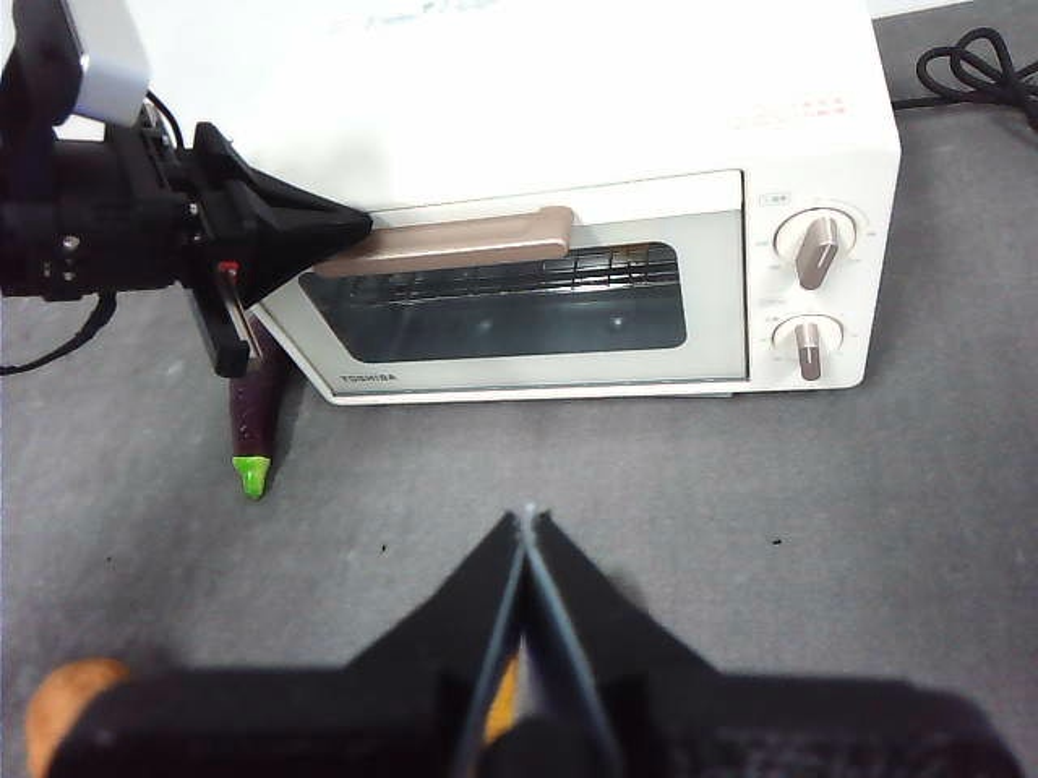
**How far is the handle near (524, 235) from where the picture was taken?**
0.35 m

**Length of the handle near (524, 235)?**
0.12 m

